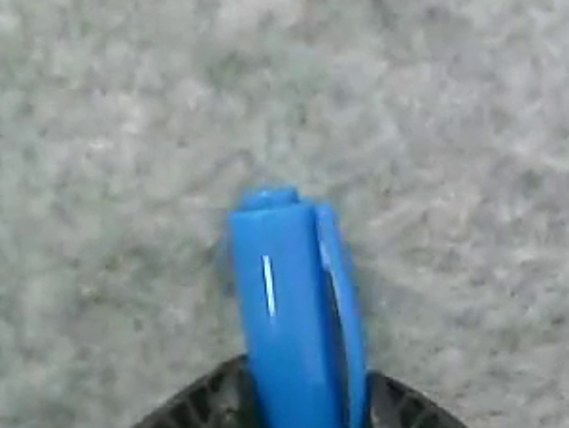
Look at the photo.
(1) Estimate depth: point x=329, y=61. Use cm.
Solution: Approximately 11.9 cm
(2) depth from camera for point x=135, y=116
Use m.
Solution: Approximately 0.121 m
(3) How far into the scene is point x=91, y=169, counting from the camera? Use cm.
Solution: Approximately 12.2 cm
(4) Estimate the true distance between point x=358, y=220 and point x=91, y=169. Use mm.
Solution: Approximately 38 mm
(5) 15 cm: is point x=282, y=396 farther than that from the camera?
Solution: No
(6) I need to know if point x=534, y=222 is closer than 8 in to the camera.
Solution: Yes
